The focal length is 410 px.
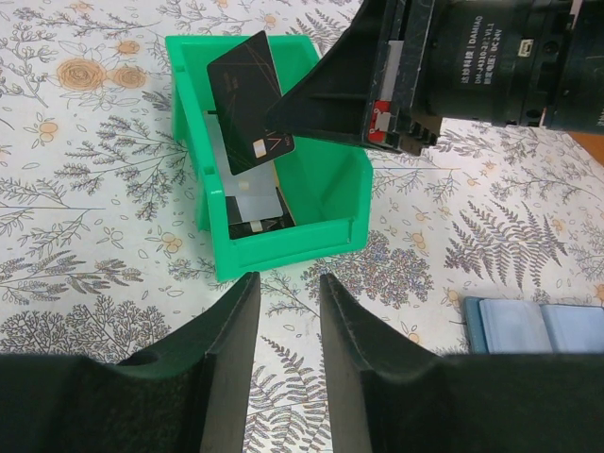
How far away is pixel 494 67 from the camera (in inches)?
7.10

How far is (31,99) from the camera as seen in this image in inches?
13.06

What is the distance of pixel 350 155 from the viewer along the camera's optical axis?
0.300 metres

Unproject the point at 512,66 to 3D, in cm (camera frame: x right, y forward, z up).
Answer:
(9.2, 17.7, 7.0)

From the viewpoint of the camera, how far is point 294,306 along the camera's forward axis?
1.027ft

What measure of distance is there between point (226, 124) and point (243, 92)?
0.083ft

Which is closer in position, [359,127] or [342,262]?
[359,127]

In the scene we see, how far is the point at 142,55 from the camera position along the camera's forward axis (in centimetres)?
38.8

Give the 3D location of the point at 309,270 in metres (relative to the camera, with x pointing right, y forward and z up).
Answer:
(0.005, 0.330, -0.036)

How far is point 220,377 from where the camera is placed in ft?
0.229

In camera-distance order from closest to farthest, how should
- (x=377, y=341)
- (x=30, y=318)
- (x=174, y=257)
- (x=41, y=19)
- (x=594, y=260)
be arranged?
(x=377, y=341) → (x=30, y=318) → (x=174, y=257) → (x=41, y=19) → (x=594, y=260)

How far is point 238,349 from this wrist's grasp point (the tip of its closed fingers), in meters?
0.060

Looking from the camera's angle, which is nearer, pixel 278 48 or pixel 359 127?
pixel 359 127

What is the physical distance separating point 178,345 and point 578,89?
0.604ft

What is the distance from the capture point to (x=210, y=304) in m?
0.295

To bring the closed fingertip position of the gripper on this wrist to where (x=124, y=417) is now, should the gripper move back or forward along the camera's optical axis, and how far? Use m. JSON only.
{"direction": "back", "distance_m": 0.110}

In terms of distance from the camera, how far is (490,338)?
13.29 inches

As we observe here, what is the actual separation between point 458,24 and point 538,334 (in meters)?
0.276

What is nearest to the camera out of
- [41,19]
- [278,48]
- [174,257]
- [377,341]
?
[377,341]

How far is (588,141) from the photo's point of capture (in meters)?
0.515

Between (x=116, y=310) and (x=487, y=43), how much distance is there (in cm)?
26.8

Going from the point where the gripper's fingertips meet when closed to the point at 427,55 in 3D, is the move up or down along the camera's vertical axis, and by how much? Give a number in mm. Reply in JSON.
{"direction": "up", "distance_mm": 100}

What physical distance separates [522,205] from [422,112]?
29.4cm

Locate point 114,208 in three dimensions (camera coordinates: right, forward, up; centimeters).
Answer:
(-14.4, 30.8, 1.4)

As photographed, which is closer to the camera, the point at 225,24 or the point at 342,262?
the point at 342,262

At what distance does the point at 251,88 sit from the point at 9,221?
0.639ft

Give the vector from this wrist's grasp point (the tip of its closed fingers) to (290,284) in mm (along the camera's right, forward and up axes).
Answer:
(-5, 171, -26)
